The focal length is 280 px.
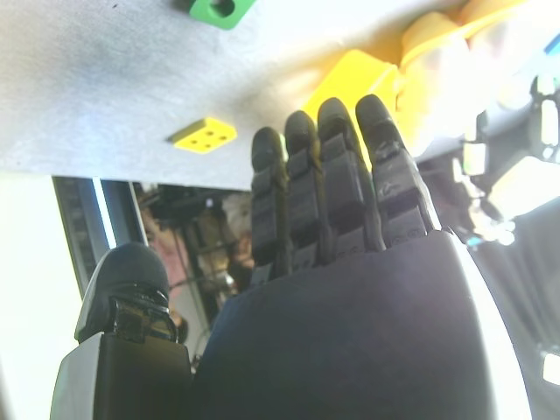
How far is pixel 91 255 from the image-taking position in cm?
42.3

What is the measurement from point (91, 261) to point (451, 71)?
1.697 feet

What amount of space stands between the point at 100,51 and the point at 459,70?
0.710 ft

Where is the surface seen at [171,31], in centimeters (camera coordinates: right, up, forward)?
(-6.7, 9.6, 14.2)

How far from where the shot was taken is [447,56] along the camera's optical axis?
0.173 m

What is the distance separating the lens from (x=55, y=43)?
126mm

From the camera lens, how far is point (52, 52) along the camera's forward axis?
130 millimetres

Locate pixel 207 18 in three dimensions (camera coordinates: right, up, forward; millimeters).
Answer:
(-44, 95, 132)

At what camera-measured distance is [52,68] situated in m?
0.139

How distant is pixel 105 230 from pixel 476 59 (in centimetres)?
53.5

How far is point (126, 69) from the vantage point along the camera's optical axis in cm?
15.6

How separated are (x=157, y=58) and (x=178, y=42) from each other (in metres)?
0.016

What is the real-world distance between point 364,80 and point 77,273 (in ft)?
1.546

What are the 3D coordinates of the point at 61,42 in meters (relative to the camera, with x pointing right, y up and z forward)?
(-0.115, 0.083, 0.127)

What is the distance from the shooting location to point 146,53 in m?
0.151

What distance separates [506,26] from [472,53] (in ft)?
0.074

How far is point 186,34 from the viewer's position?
0.482 feet

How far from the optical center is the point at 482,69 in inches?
7.22
